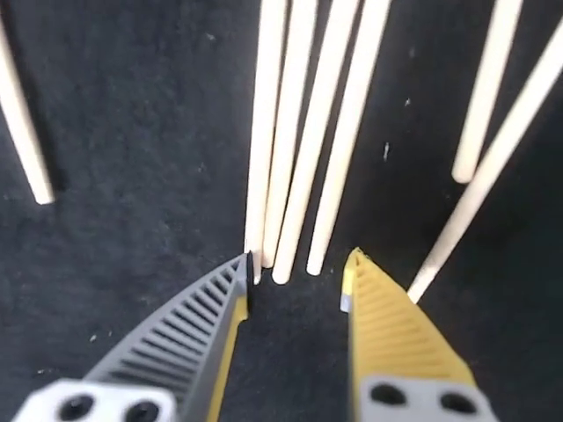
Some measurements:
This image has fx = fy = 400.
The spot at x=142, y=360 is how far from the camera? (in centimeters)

8.7 cm or so.

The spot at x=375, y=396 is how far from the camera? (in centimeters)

7.6 cm or so.

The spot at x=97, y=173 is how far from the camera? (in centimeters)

11.7 cm or so.

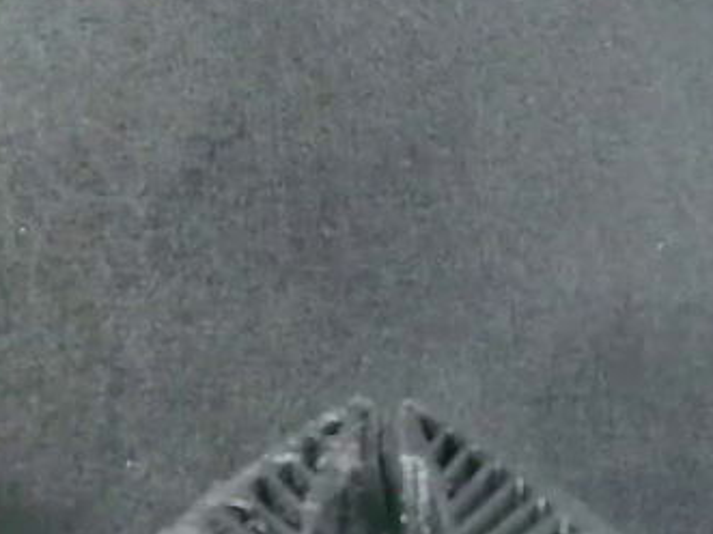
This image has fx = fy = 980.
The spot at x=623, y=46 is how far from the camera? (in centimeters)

22.6 cm or so.

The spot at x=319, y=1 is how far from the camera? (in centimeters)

22.8 cm or so.

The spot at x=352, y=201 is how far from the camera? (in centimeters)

21.2 cm or so.

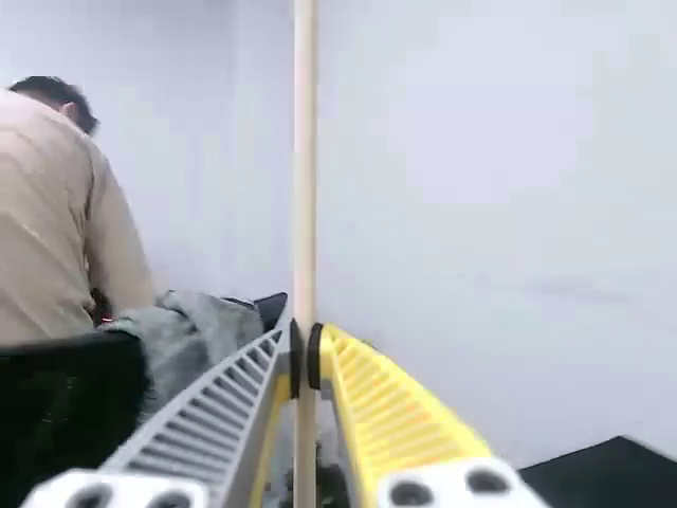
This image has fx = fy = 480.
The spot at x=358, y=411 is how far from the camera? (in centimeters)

9.6 cm or so.

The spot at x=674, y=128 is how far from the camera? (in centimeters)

58.8 cm or so.

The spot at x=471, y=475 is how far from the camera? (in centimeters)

7.4 cm or so.

